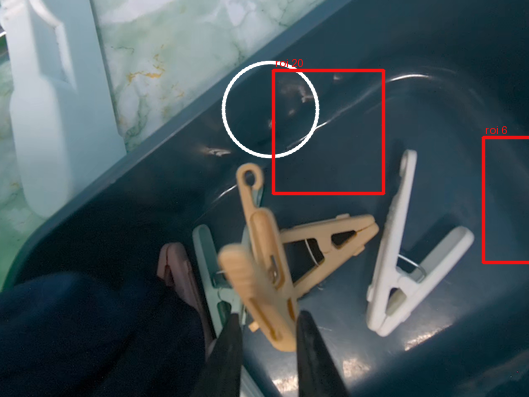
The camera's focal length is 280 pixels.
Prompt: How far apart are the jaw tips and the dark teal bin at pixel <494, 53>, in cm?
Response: 13.6 cm.

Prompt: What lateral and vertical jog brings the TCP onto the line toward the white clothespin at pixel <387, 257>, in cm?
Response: Right by 5.5 cm, up by 0.0 cm.

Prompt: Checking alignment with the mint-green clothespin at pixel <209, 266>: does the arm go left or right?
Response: Left.

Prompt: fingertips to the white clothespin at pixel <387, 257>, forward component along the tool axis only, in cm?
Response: 3.2 cm.

